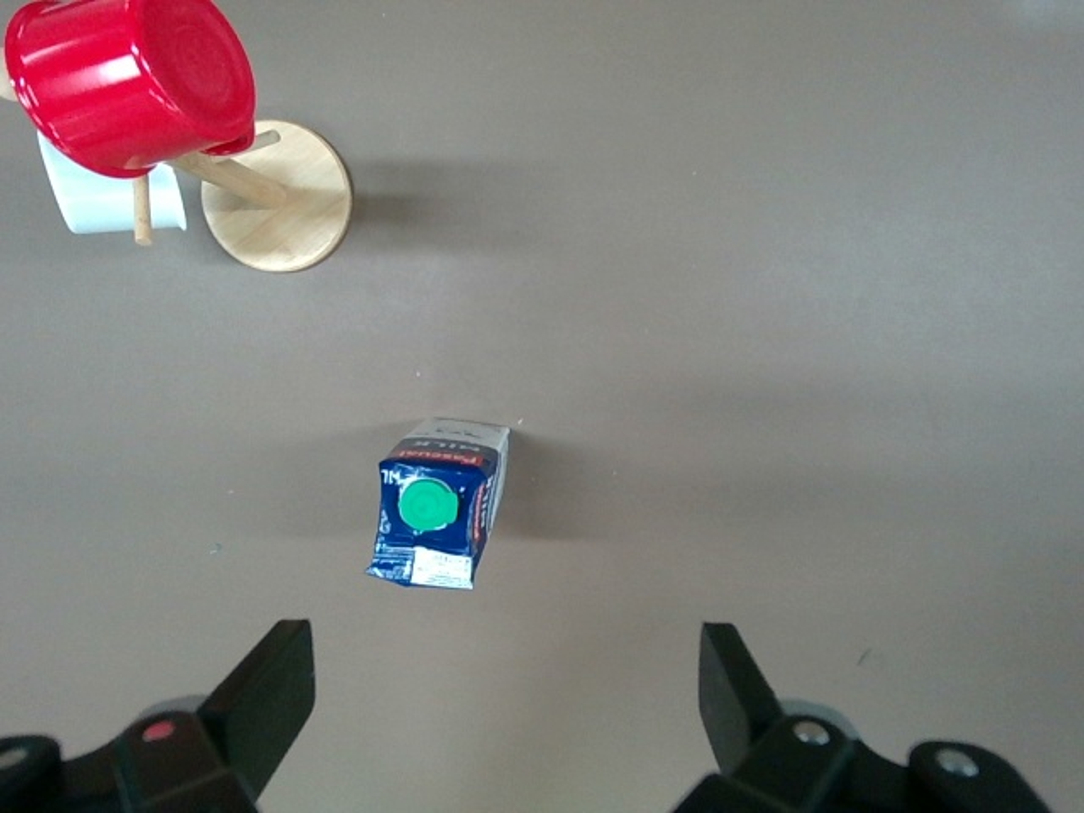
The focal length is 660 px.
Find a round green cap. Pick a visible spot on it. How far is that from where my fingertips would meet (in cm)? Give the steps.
Where the fingertips would meet: pixel (506, 661), depth ≈ 16.4 cm
Round green cap: pixel (427, 500), depth ≈ 39.9 cm
Forward = object depth − fingertip depth = 39.9 − 16.4 = 23.5 cm
Right of the fingertips ≈ -6.2 cm
Down from the fingertips ≈ -1.0 cm
Straight-line distance = √(forward² + right² + down²) = √(23.5² + (-6.2)² + (-1.0)²) = 24.3 cm
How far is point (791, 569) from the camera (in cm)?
61.8
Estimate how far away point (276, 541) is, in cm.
60.8
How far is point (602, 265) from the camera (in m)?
0.575
